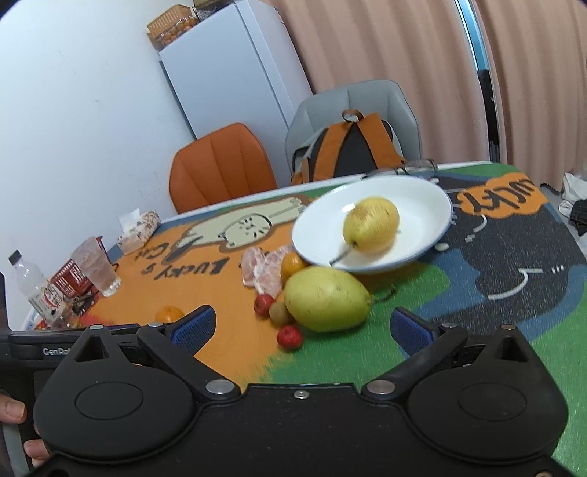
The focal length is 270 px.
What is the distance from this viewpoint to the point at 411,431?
0.041 metres

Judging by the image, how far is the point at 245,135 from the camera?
1095mm

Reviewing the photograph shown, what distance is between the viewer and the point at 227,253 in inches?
18.11

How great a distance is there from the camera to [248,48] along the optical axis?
92.6cm

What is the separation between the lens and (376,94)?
0.762m

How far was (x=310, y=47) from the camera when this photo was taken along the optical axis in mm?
1230

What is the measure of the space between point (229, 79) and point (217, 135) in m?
0.269

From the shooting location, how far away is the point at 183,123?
1.200 meters

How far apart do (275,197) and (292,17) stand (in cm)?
126.3

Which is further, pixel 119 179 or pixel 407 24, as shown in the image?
pixel 407 24

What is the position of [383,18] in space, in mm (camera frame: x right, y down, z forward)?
(430, -1180, 1028)

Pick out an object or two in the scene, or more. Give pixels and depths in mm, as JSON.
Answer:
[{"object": "large green-yellow fruit", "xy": [327, 299], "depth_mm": 227}]

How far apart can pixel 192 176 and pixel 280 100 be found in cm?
51.5

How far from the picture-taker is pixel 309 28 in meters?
1.165

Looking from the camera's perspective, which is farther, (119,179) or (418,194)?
(119,179)

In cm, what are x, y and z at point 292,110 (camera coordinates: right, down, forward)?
(-3.9, -56.3, 106.8)

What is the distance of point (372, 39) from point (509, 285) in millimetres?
1458

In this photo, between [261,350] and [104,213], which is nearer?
[261,350]
